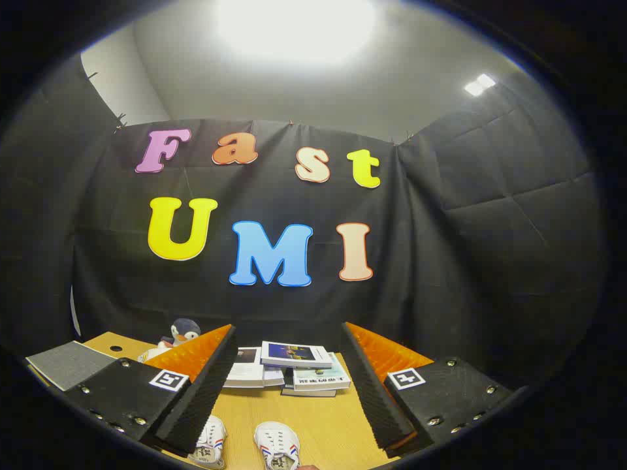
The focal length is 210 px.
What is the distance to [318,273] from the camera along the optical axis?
0.954 meters

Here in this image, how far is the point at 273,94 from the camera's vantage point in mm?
1899

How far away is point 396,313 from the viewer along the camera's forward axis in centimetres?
86.0

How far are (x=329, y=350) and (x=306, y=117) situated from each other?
2.585m

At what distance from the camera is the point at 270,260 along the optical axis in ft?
3.004

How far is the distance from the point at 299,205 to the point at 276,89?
6.312 ft

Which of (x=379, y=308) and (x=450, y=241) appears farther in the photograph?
(x=379, y=308)

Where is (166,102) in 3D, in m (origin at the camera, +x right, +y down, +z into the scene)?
(-1.837, -2.058, 1.764)

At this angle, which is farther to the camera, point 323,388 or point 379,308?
point 379,308

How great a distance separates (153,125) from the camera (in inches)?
35.91

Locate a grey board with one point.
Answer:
(68, 364)

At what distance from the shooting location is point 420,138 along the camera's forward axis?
3.236 feet

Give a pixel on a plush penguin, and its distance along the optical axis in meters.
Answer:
(181, 334), 0.527 meters

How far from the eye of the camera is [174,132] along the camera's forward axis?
0.946m

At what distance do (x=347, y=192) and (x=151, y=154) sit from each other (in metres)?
1.132

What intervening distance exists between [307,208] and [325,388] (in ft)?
2.781

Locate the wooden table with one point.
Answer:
(322, 424)

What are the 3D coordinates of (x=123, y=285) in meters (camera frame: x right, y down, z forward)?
(-0.882, 0.266, 0.680)

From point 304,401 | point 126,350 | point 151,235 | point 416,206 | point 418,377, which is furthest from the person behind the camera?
point 416,206

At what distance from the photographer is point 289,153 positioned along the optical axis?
107.5cm
